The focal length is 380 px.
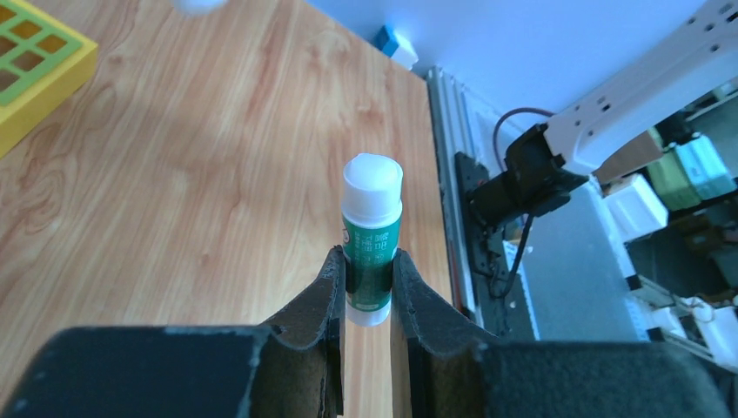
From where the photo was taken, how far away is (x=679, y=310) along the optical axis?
89.6 cm

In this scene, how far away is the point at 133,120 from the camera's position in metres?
0.29

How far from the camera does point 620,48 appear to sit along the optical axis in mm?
674

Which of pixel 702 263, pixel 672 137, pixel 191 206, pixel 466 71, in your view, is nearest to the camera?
pixel 191 206

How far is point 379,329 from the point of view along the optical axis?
1.116 feet

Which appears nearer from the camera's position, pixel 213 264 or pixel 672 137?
pixel 213 264

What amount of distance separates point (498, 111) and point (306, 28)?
448 millimetres

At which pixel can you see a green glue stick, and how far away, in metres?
(372, 218), 0.114 metres

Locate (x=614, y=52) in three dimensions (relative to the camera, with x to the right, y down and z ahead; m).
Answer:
(0.438, -0.293, 0.682)

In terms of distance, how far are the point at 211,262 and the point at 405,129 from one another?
1.097 ft

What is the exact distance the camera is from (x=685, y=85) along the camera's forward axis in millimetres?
326

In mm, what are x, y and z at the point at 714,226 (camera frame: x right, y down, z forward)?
(3574, 152, 3933)

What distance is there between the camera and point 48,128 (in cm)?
25.0

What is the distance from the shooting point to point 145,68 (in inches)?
12.50

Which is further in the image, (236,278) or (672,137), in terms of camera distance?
(672,137)

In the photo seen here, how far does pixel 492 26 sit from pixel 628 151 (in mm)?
3304

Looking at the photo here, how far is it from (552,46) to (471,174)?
319mm

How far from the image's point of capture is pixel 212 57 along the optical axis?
14.56 inches
